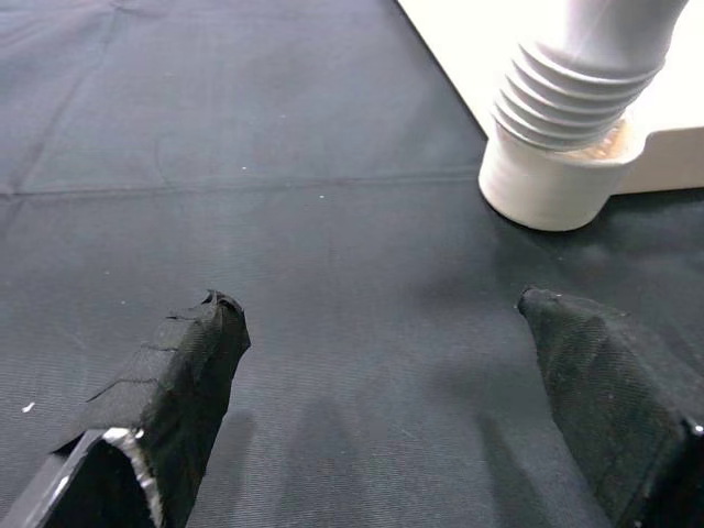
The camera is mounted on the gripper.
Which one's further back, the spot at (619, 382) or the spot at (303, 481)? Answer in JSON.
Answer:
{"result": "spot at (303, 481)"}
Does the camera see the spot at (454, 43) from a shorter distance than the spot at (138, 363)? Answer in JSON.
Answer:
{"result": false}
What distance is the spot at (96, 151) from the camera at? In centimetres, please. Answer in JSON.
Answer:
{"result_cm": 21}
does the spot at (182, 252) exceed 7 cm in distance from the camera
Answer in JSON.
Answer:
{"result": true}
